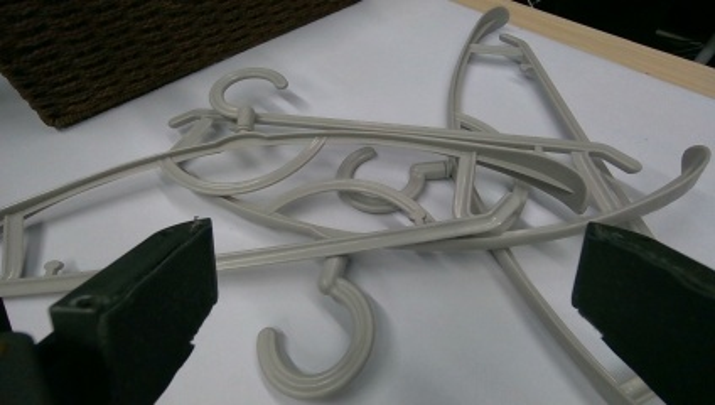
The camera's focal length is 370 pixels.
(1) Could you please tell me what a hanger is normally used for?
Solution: Hanging up clothes.
(2) The spot at pixel (311,329) from the hook near (351,365), distance? (Unit: centimetres) A rough figure will do. Digits only.
Solution: 3
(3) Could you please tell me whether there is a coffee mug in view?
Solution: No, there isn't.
(4) What is the distance between the camera and the spot at pixel (208,286)? (Unit: centimetres) A rough figure will do. Digits only.
Solution: 8
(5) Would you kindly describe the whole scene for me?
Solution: Several grey plastic hangers lie tangled together on a white surface with a light wooden edge. A dark brown woven basket sits at the upper left, and two dark gripper jaws reach in from the lower left and right.
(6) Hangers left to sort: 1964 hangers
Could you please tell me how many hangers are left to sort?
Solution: There are 1964 hangers left to sort.
(7) Is the basket near (127,43) farther from the camera than the hook near (351,365), or is it the other way around?
Solution: basket
